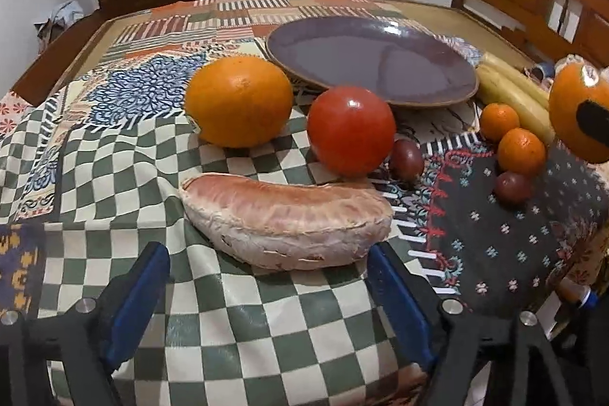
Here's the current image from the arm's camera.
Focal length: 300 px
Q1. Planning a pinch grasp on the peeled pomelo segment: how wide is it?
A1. About 4 cm, judging by the image.

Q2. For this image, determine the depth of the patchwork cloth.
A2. Depth: 10 cm.

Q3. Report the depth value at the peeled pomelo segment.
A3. I'd say 11 cm.

